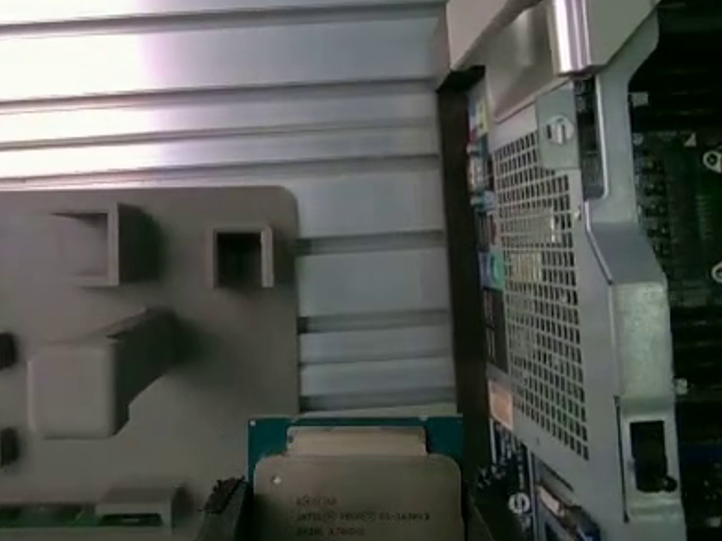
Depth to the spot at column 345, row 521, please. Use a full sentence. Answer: From the viewpoint of this photo, the spot at column 345, row 521 is 15 cm away.
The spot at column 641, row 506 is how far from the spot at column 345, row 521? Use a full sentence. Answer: A straight line from the spot at column 345, row 521 to the spot at column 641, row 506 would be 10 cm long.
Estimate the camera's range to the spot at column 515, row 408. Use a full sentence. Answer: The spot at column 515, row 408 appears at a camera distance of 32 cm.
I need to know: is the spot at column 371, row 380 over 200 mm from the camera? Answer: Yes.
